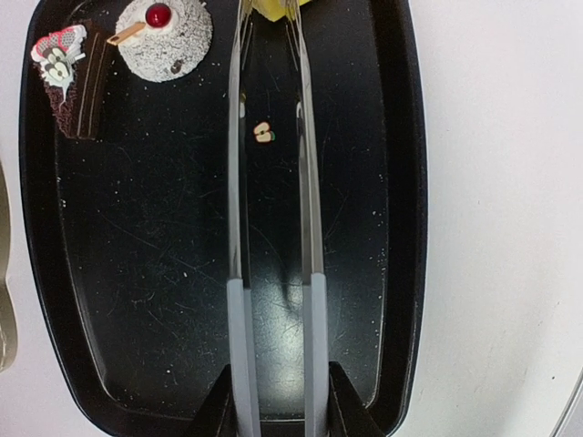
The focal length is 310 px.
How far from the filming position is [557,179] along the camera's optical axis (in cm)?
16.3

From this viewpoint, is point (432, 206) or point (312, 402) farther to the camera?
point (432, 206)

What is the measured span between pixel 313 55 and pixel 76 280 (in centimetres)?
21.3

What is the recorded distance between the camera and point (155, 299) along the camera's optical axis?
0.18 metres

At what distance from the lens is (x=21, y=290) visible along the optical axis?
0.19 meters

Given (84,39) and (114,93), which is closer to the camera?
(84,39)

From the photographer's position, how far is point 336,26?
0.513 ft

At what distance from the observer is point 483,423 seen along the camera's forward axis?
7.62 inches

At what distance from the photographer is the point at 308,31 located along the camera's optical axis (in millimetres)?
158

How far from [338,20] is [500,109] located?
116 millimetres

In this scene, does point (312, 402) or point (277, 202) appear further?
point (277, 202)

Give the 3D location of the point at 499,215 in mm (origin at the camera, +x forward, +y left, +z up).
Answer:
(169, -138, 3)

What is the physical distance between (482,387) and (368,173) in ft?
0.63

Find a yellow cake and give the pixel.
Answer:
(273, 7)

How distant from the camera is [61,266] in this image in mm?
178

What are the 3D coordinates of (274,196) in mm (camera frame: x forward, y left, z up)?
(172, 6, 13)

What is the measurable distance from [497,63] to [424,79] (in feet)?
0.20

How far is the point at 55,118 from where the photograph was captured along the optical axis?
0.17 m

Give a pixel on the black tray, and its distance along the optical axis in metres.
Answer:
(118,273), 0.182 metres
